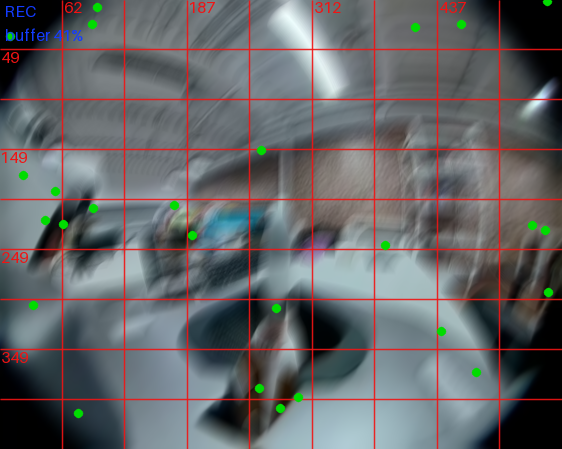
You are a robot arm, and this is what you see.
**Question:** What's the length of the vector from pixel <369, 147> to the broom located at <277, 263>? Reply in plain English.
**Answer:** Approximately 2515 mm.

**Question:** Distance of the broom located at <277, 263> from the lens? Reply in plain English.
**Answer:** Close to 85 mm.

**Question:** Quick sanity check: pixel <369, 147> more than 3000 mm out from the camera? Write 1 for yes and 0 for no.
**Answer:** 0

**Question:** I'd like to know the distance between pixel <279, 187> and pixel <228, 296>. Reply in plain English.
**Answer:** Around 2785 mm.

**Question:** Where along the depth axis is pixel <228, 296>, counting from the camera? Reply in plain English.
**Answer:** It's 80 mm away.

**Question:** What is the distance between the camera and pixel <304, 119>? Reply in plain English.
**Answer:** Maybe 1973 mm.

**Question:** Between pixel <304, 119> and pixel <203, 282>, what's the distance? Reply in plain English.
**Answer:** About 2660 mm.

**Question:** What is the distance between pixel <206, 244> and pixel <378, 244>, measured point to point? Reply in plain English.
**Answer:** 825 mm

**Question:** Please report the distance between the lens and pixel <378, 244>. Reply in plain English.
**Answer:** Estimated at 553 mm.

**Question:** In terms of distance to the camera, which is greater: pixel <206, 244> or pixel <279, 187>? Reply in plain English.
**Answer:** It would be pixel <279, 187>.

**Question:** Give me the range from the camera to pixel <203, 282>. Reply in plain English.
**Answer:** Looks like 250 mm.

